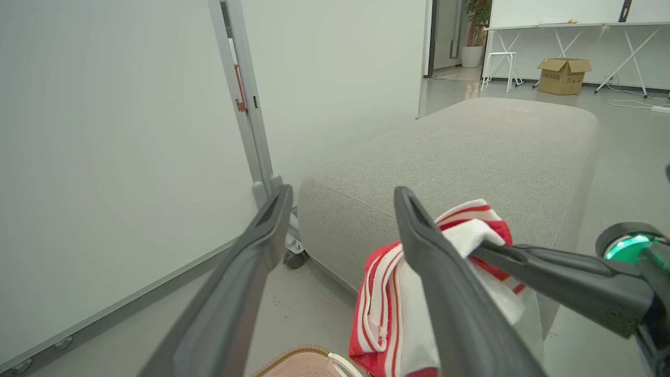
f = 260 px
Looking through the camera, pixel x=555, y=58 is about 2606 mm away.
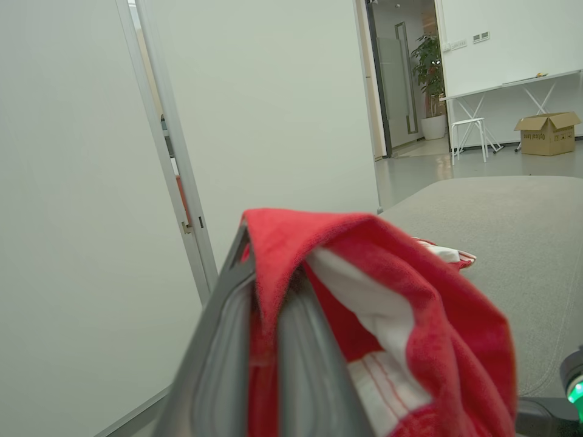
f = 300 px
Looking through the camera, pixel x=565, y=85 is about 3063 mm away.
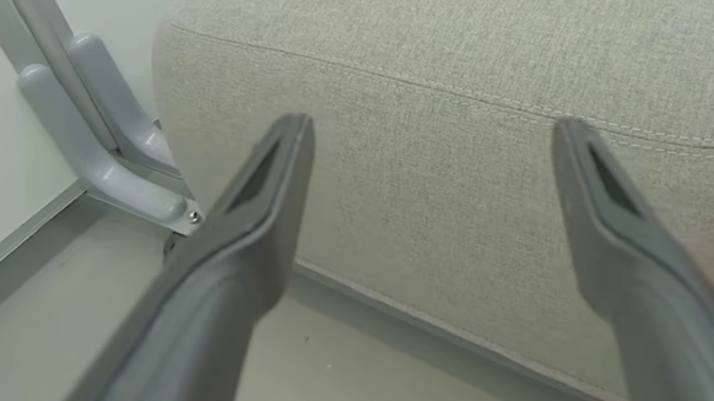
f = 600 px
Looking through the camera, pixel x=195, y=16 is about 500 mm away.
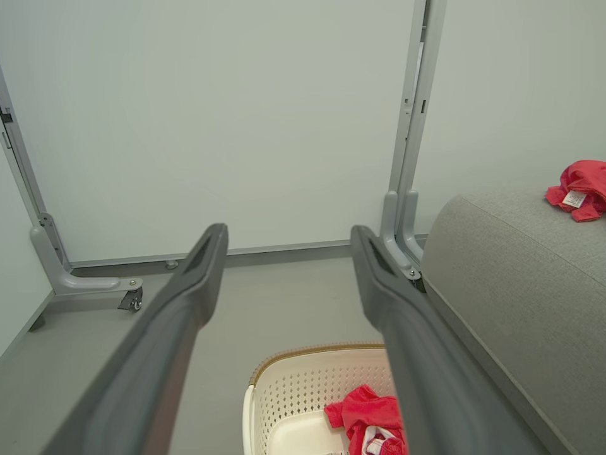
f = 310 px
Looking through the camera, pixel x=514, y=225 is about 568 mm away.
